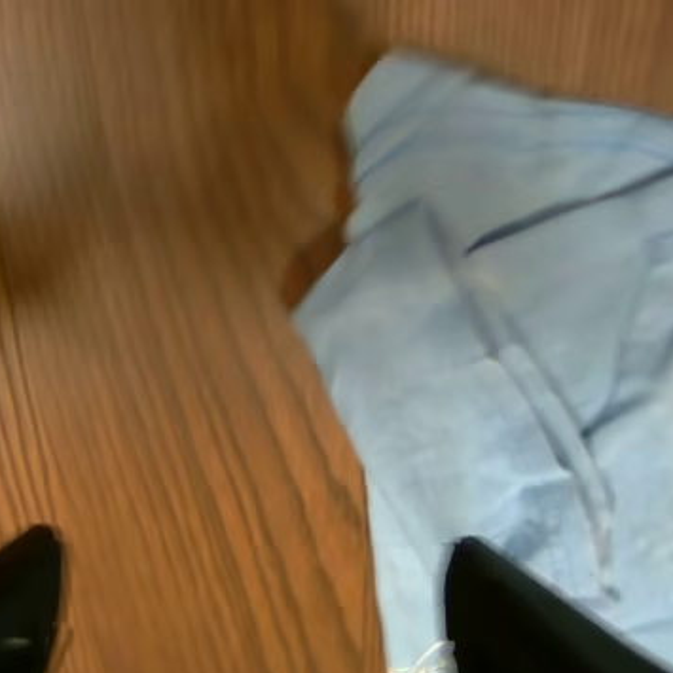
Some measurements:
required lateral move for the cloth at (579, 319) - Right.
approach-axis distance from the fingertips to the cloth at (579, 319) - 112mm.
